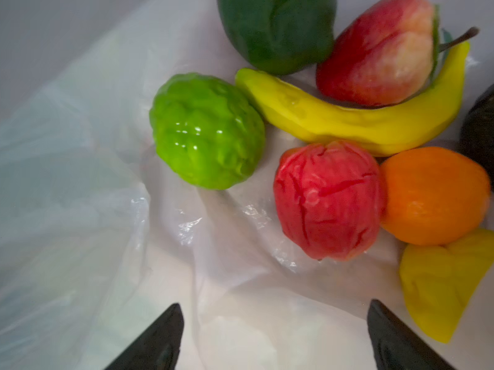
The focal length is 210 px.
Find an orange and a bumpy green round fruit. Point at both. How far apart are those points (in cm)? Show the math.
Orange: pixel (437, 182), depth ~ 11.8 cm
Bumpy green round fruit: pixel (208, 130), depth ~ 11.8 cm
Difference across the image ~ 13.2 cm
Depth difference = 11.8 - 11.8 = 0.0 cm
Total distance = sqrt(difference across the image**2 + depth difference**2) = sqrt(13.2**2 + 0.0**2) = 13.2 cm
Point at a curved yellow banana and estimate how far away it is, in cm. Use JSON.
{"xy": [389, 130], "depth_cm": 13.9}
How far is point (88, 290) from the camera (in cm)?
20.7
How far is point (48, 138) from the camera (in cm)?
21.3
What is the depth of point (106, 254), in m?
0.203
